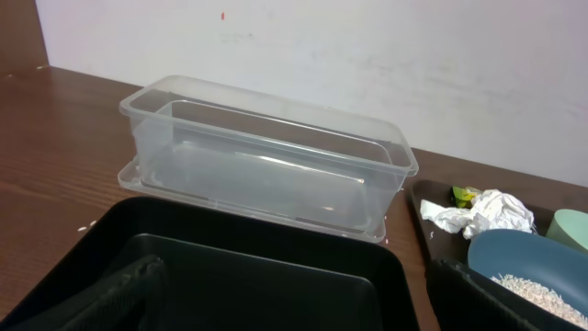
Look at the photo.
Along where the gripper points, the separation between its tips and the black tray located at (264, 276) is 5.3 in.
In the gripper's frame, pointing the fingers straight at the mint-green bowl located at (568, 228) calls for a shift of 13.5 in to the right and 6.4 in down.
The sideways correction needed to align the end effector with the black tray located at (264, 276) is 1.2 in to the left.
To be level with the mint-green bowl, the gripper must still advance 9.1 in.
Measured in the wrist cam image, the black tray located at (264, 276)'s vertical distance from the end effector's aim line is 5.7 in down.
